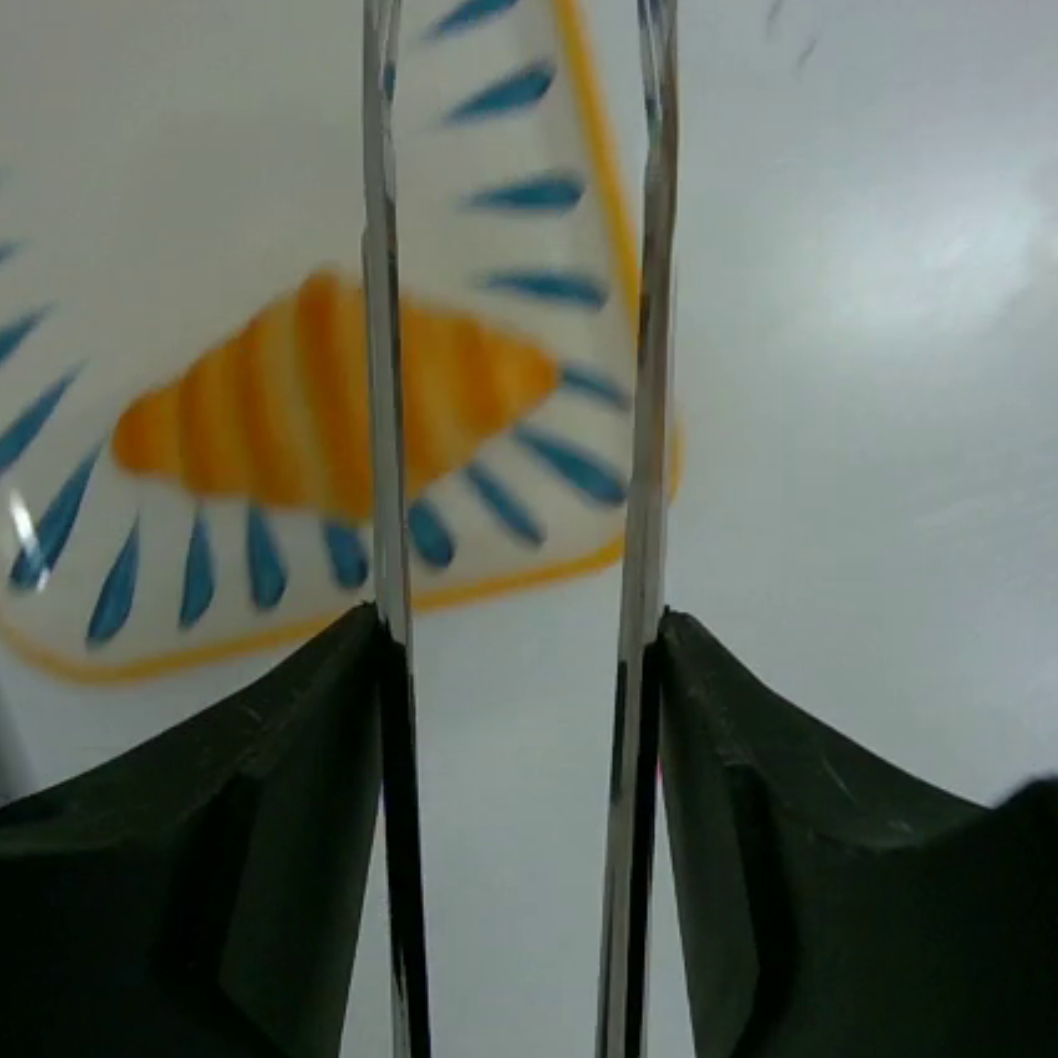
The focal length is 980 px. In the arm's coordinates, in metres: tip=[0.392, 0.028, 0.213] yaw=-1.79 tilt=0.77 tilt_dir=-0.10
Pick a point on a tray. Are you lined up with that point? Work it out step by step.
Tray: at (73, 128)
Spot straight below the gripper: (611, 499)
Error right in the image ≈ -0.186 m
Error up in the image ≈ 0.133 m
Image right, in the arm's axes = (cos(yaw), sin(yaw)) = (cos(-1.79), sin(-1.79)) = (-0.217, -0.976)
Image up, in the arm's axes = (-sin(yaw), cos(yaw)) = (0.976, -0.217)
Move = error right * image right + error up * image up = -0.186 * (-0.217, -0.976) + 0.133 * (0.976, -0.217) = (0.170, 0.153) m
Target = tip + move = (0.392, 0.028) + (0.170, 0.153) = (0.562, 0.181) m
Length of the move = sqrt(0.170^2 + 0.153^2) = 0.229 m
Lined up (within 0.02 m)? 0.229 >= 0.02, so no
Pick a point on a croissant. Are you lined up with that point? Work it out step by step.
Croissant: at (267, 419)
Spot straight below the gripper: (611, 499)
Error right in the image ≈ -0.104 m
Error up in the image ≈ 0.031 m
Image right, in the arm's axes = (cos(yaw), sin(yaw)) = (cos(-1.79), sin(-1.79)) = (-0.217, -0.976)
Image up, in the arm's axes = (-sin(yaw), cos(yaw)) = (0.976, -0.217)
Move = error right * image right + error up * image up = -0.104 * (-0.217, -0.976) + 0.031 * (0.976, -0.217) = (0.053, 0.095) m
Target = tip + move = (0.392, 0.028) + (0.053, 0.095) = (0.445, 0.123) m
Length of the move = sqrt(0.053^2 + 0.095^2) = 0.109 m
Lined up (within 0.02 m)? 0.109 >= 0.02, so no
